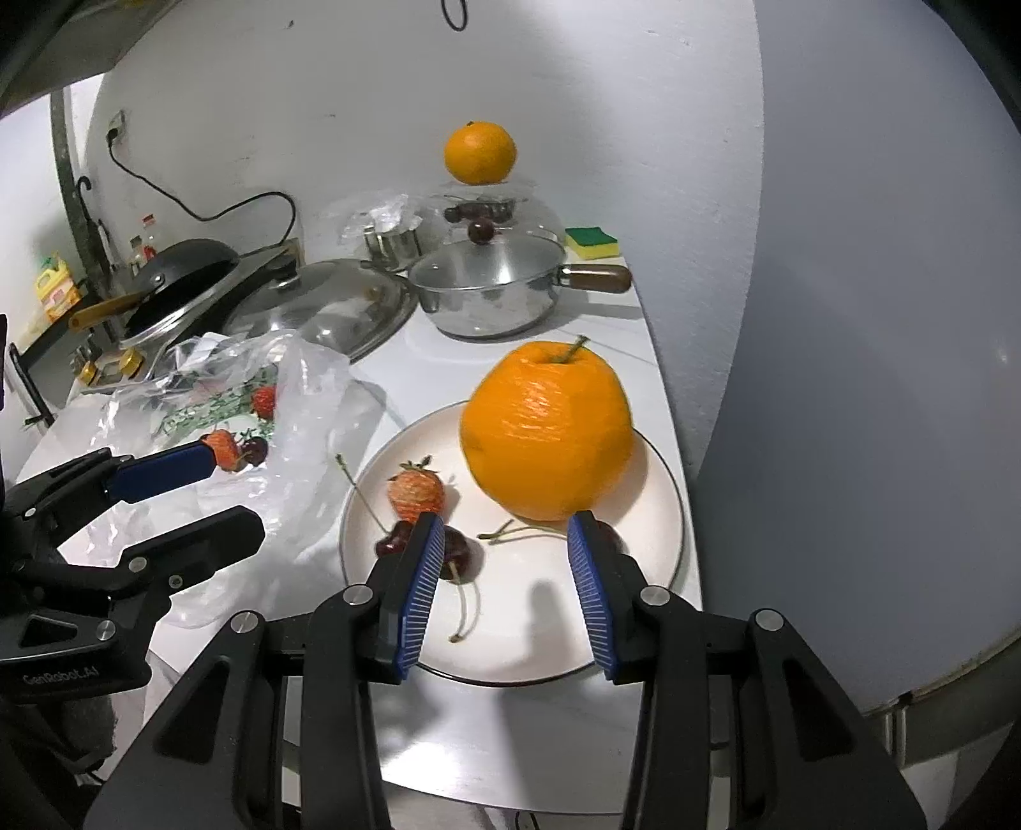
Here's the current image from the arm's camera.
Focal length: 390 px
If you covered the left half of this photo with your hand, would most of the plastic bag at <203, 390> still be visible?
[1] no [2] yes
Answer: 1
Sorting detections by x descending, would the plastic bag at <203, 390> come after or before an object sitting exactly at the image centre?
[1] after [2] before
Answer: 1
